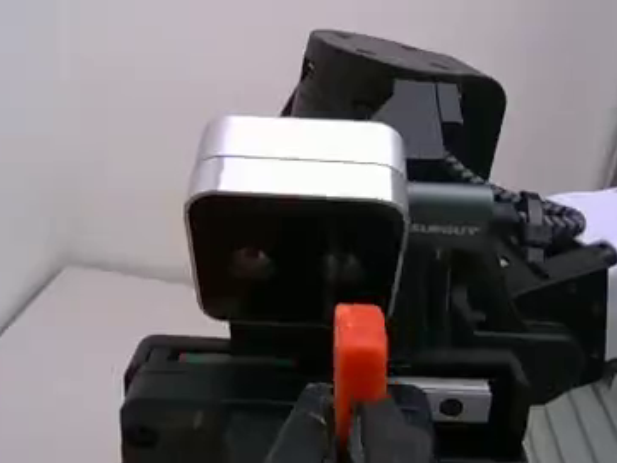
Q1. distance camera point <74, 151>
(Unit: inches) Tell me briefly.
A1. Its depth is about 38.6in.

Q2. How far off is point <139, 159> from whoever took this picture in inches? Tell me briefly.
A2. Somewhere near 38.5in.

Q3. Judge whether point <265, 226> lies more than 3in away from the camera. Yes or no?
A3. yes

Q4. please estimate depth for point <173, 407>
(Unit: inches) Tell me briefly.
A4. Depth: 6.2in.

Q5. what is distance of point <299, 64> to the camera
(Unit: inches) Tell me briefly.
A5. It's 35.2in away.

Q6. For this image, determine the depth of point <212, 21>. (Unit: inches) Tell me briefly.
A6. The depth is 34.8in.

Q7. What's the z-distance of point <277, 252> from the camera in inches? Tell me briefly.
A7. Maybe 5.2in.

